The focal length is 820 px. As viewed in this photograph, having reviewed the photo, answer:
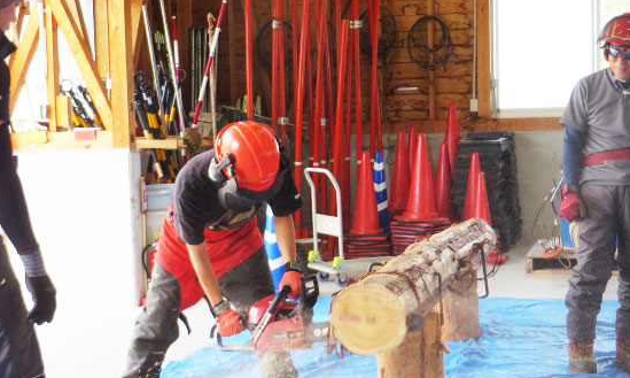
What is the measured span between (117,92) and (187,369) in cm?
269

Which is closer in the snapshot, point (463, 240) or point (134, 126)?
point (463, 240)

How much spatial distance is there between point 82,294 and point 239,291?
3127 millimetres

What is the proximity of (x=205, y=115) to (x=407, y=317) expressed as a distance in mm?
4924

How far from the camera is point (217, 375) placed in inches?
191

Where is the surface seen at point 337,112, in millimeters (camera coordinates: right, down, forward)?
(245, -823, 8766)

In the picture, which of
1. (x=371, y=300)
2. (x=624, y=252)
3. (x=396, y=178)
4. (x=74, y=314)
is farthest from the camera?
(x=396, y=178)

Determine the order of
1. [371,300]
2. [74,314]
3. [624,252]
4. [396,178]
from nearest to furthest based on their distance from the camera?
[371,300], [624,252], [74,314], [396,178]

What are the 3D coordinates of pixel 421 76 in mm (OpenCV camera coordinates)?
(1310, -1382, 10059)

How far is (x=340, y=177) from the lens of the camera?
8945 millimetres

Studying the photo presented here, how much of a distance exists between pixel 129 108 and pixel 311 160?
8.70 ft

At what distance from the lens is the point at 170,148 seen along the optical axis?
723 centimetres

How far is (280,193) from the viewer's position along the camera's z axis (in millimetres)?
3877

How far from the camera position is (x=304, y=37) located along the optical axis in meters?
8.64

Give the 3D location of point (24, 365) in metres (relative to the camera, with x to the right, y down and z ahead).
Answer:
(-0.95, 0.58, 2.70)

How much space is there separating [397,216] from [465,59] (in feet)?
7.29

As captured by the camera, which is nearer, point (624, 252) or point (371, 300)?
point (371, 300)

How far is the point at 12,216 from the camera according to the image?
2.65m

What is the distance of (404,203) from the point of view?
31.0ft

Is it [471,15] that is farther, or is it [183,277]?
[471,15]

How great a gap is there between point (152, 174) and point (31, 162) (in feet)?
4.28

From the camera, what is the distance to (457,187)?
907cm

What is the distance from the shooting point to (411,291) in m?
3.90
